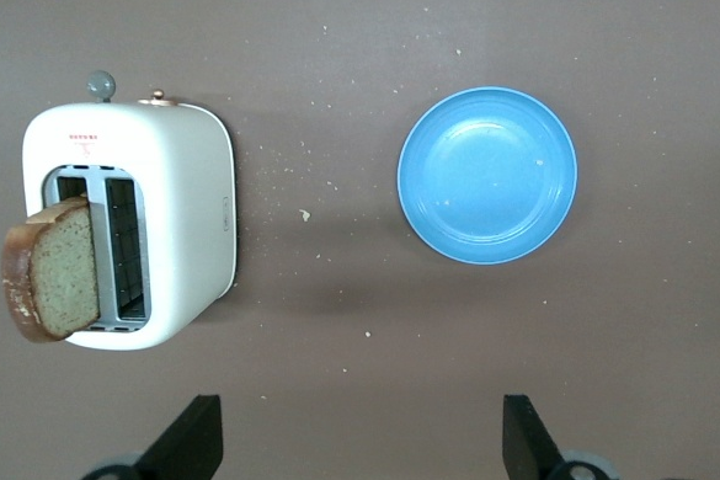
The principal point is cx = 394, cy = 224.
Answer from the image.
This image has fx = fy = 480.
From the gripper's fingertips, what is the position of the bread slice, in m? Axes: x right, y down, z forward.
(-0.255, -0.021, 0.199)
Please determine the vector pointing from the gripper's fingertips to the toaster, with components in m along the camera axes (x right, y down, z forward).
(-0.193, -0.113, 0.231)
